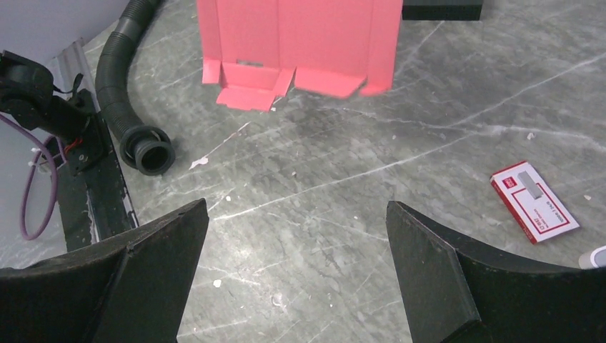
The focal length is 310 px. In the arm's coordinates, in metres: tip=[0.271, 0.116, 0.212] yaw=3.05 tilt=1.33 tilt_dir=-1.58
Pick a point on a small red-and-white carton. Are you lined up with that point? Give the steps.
Small red-and-white carton: at (542, 214)
Where the gripper would land, going straight down: (362, 269)
Gap right in the picture ≈ 0.169 m
Gap up in the picture ≈ 0.038 m
Picture right, in the arm's axes = (cos(yaw), sin(yaw)) = (cos(3.05), sin(3.05)) = (-0.996, 0.091)
Picture up, in the arm's axes = (-sin(yaw), cos(yaw)) = (-0.091, -0.996)
Move = gap right * picture right + gap up * picture up = 0.169 * (-0.996, 0.091) + 0.038 * (-0.091, -0.996) = (-0.172, -0.022) m
Target = tip + move = (0.271, 0.116) + (-0.172, -0.022) = (0.099, 0.094) m
Length of the move = sqrt((-0.172)^2 + (-0.022)^2) = 0.173 m
Lined up (within 0.02 m)? 0.173 >= 0.02, so no
